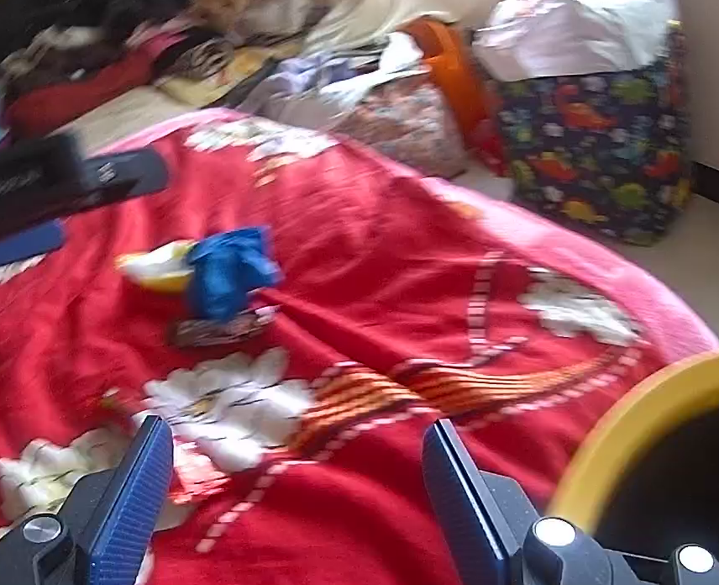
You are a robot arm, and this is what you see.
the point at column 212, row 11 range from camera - 148.8 cm
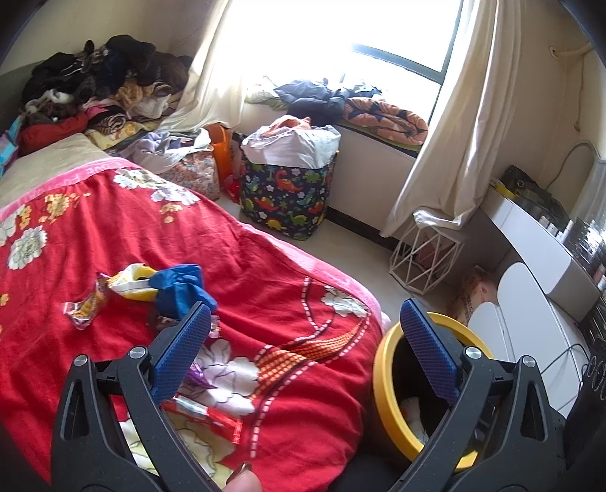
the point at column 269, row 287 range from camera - 31.6 cm
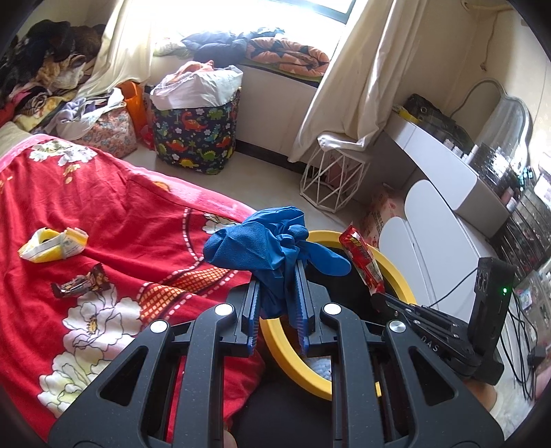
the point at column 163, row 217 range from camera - 27.0 cm
